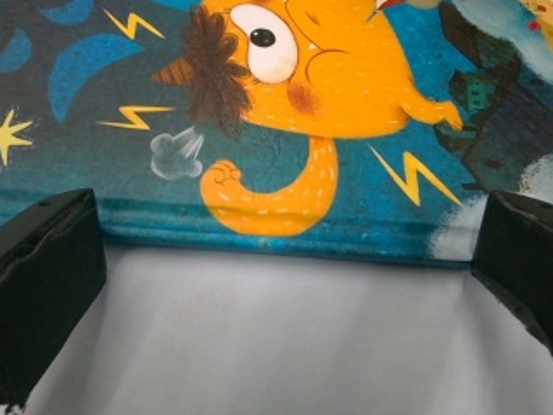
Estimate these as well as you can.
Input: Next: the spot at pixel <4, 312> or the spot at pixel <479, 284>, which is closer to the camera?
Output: the spot at pixel <4, 312>
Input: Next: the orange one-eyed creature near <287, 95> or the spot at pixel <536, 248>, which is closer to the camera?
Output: the spot at pixel <536, 248>
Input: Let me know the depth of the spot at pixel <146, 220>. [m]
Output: about 0.085m
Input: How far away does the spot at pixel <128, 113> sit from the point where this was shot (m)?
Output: about 0.095m
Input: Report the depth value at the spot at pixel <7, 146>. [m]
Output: about 0.088m
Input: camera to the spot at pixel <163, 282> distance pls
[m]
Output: about 0.088m
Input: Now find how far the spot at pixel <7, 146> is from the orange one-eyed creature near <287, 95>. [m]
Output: about 0.071m
